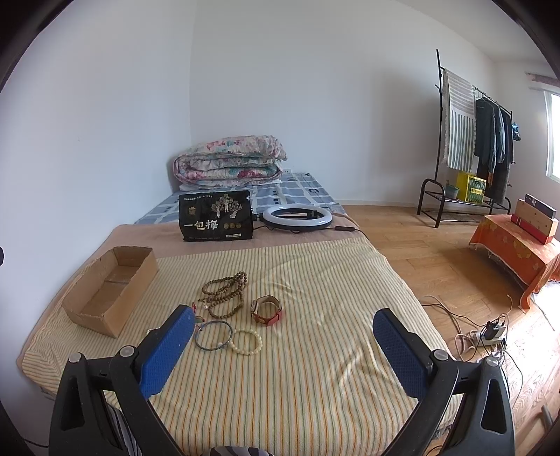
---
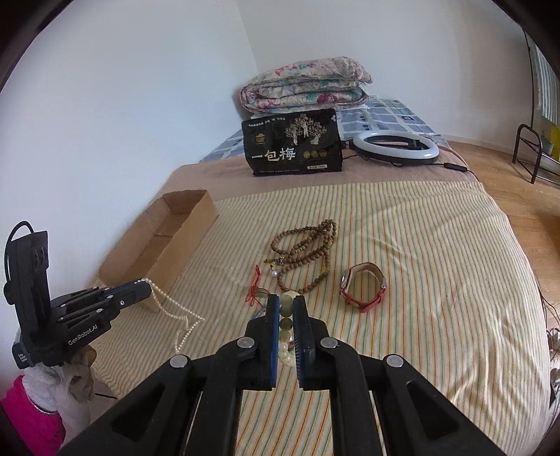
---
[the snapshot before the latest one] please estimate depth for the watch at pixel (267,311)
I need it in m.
I'd estimate 0.40 m.

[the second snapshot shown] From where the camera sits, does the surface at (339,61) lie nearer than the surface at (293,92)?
yes

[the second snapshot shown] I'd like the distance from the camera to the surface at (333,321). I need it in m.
It's 0.23 m away.

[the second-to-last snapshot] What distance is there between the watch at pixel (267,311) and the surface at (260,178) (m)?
Estimated: 1.10 m.

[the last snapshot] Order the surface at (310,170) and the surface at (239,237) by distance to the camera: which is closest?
The surface at (239,237), it seems.

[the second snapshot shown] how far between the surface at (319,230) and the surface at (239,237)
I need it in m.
Just about 0.14 m.

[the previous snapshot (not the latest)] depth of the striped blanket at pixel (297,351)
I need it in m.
Estimated at 0.32 m.

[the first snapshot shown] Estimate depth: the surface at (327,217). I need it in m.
That's 0.74 m.

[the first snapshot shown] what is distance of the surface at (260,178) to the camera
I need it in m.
Around 1.35 m.

